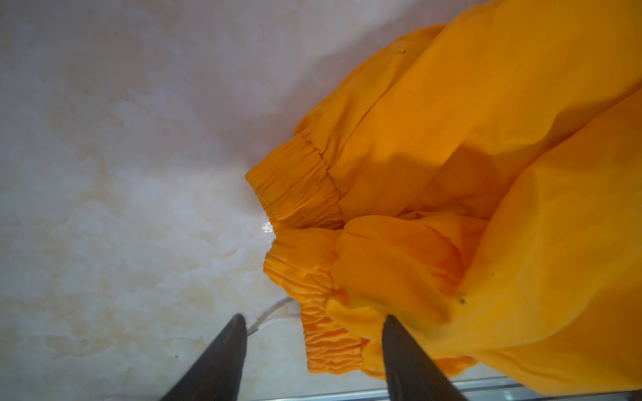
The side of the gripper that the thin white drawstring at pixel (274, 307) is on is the left.
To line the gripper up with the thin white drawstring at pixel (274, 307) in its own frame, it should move 3.3 centimeters left and 8.1 centimeters down.
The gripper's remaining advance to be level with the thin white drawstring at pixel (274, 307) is 7.7 centimeters.
